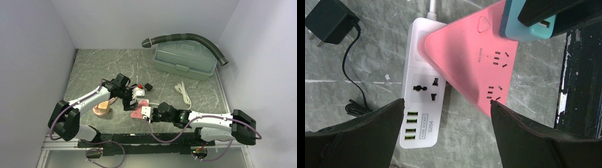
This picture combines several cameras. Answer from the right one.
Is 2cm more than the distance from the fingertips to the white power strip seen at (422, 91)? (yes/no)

no

